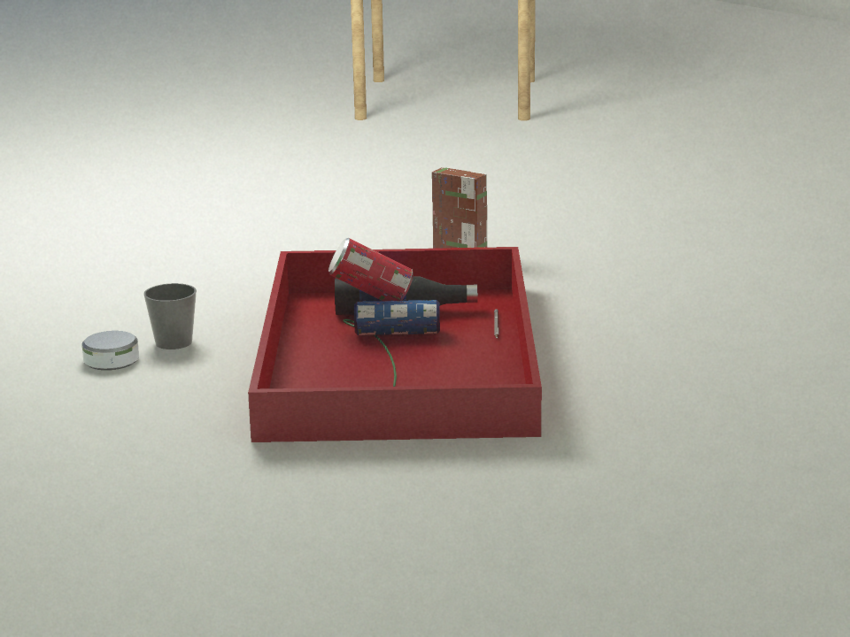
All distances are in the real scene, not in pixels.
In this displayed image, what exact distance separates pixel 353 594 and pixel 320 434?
0.426 metres

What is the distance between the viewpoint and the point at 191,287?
9.023 feet

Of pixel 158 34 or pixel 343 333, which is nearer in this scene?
pixel 343 333

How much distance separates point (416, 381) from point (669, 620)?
0.744 metres

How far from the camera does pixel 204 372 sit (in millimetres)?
2645

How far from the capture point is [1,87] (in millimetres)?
4437

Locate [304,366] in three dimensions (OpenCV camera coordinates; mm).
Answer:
(-183, 73, 2649)

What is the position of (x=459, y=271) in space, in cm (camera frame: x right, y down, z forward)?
(5.9, -8.0, 294.1)

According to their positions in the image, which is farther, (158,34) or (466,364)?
(158,34)

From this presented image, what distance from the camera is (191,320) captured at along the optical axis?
8.970 feet

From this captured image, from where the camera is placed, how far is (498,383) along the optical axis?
8.445ft

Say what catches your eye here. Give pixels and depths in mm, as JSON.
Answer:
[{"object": "cup", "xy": [171, 314], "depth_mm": 2704}]

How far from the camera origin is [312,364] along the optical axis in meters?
2.655

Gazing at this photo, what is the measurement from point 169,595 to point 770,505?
2.486ft

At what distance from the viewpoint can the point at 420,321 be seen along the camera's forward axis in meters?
2.728

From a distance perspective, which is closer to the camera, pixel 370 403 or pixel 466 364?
pixel 370 403

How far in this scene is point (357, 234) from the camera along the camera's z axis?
3.254m

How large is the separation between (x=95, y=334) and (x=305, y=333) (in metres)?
0.330
